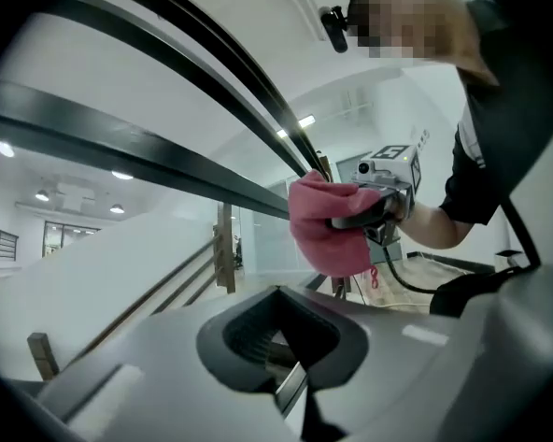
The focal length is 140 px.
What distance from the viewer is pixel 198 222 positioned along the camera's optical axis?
4.820 feet

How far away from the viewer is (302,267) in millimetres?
2897

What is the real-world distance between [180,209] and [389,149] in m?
3.614

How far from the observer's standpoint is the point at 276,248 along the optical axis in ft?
10.709

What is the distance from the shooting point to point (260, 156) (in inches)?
151.65

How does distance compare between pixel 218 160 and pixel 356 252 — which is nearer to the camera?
pixel 356 252

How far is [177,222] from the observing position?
1269 mm

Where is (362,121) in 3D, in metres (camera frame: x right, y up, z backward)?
(1.963, 2.275, -2.497)

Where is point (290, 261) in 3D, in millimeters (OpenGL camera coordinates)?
(319, -893, -3046)

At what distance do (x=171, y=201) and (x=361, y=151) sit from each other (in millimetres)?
4738

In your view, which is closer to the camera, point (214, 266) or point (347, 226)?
point (347, 226)

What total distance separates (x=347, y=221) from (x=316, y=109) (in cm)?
345.4

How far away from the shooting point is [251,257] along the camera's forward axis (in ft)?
11.134

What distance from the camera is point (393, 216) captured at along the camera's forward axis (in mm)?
174

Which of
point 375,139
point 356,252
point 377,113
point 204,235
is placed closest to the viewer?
point 356,252

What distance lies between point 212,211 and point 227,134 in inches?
61.34

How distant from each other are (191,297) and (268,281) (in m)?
1.292

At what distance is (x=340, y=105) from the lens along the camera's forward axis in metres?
2.332

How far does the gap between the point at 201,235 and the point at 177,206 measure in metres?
2.296

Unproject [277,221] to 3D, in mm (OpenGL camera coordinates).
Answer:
(33, 0, -3358)

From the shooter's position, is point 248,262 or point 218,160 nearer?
point 218,160

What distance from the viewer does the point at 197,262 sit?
1331mm

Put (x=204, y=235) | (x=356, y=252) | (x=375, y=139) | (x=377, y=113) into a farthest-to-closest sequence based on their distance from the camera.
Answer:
1. (x=375, y=139)
2. (x=377, y=113)
3. (x=204, y=235)
4. (x=356, y=252)
